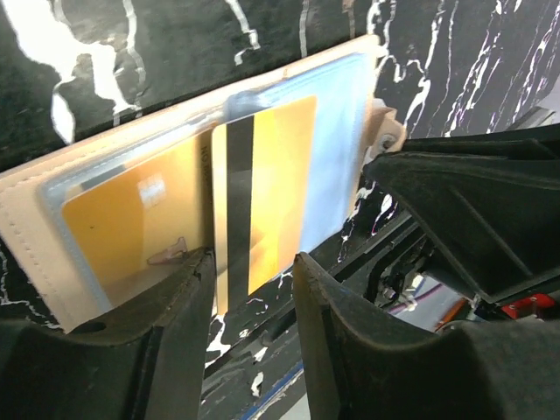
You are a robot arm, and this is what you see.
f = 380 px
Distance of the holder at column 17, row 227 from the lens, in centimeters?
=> The depth is 9.6 cm.
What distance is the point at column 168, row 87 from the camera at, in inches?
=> 4.4 in from the camera.
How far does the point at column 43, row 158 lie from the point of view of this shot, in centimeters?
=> Roughly 9.5 cm.
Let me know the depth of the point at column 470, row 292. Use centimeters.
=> Depth: 35.3 cm.
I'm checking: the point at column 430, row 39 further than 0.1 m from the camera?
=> yes
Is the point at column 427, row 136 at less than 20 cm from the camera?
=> no
